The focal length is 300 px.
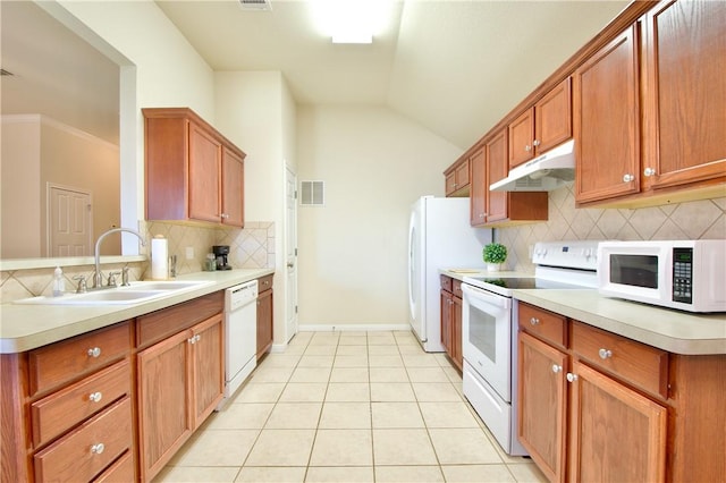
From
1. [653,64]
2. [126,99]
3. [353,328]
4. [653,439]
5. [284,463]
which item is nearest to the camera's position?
[653,439]

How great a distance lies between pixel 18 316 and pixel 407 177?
3626mm

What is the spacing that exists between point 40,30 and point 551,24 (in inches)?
137

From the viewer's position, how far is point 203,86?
301 cm

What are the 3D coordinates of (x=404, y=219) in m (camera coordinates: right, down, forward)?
(0.54, -0.29, 4.00)

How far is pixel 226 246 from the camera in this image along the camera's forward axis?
10.1ft

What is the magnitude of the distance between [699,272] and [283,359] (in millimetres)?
2969

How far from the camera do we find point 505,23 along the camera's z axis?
200 cm

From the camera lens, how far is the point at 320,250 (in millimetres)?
3992

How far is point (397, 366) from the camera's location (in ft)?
9.33

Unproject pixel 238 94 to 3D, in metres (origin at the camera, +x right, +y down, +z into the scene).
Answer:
(-1.32, -1.56, 3.24)

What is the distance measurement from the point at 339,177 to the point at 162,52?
7.05ft

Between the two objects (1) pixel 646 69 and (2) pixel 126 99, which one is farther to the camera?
(2) pixel 126 99

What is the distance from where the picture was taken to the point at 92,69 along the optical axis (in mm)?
2664

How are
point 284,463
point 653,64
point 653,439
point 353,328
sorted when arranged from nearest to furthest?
1. point 653,439
2. point 653,64
3. point 284,463
4. point 353,328

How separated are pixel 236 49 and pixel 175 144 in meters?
1.32

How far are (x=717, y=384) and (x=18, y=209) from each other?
5369 millimetres

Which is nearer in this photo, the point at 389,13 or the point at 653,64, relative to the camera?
the point at 653,64

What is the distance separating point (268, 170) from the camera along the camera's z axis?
10.6ft

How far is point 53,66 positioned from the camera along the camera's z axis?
260 centimetres

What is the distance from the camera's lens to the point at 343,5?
233 centimetres

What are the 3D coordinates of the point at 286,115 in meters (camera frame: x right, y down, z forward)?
(-0.87, -1.43, 3.45)
